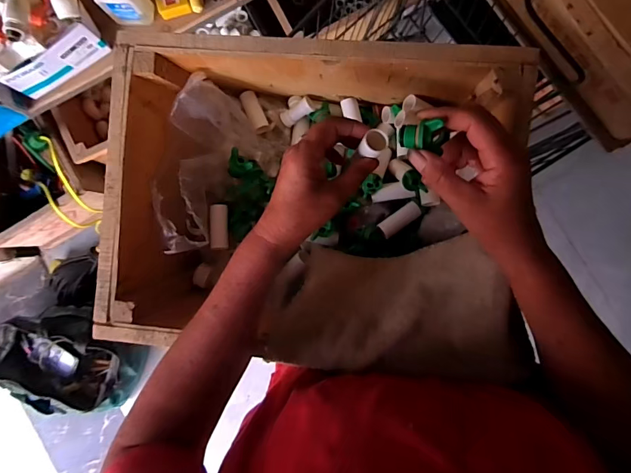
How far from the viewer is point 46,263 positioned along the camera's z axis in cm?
142.3

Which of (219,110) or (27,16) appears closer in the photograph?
(219,110)

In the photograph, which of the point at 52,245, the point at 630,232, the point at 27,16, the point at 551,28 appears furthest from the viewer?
the point at 630,232

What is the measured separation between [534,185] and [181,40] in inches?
53.24

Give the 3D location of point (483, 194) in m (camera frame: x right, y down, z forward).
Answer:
(0.129, -0.033, 0.294)

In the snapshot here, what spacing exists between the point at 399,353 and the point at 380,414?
0.09m

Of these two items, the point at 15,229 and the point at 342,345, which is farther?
the point at 15,229

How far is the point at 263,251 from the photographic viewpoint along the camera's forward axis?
13.72 inches

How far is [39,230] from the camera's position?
1.16 m

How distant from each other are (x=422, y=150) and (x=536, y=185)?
1280mm

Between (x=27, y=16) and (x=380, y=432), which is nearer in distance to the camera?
(x=380, y=432)

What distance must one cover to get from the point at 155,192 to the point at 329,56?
0.790 feet

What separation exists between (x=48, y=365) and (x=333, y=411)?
133.7cm

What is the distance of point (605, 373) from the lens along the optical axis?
0.30 metres

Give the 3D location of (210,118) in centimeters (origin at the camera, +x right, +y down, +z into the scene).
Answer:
(-12.6, -14.5, 47.9)

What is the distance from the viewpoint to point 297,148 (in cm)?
33.8

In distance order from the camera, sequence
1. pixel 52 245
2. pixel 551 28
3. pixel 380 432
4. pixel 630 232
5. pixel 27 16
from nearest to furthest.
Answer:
pixel 380 432 → pixel 551 28 → pixel 27 16 → pixel 52 245 → pixel 630 232

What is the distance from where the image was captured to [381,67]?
36.6cm

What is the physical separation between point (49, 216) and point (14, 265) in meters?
0.45

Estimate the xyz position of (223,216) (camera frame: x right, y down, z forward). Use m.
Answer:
(-0.116, -0.028, 0.517)

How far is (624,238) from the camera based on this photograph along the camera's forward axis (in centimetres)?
155.2

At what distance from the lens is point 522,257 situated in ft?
0.99

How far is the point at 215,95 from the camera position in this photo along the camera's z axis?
471 millimetres
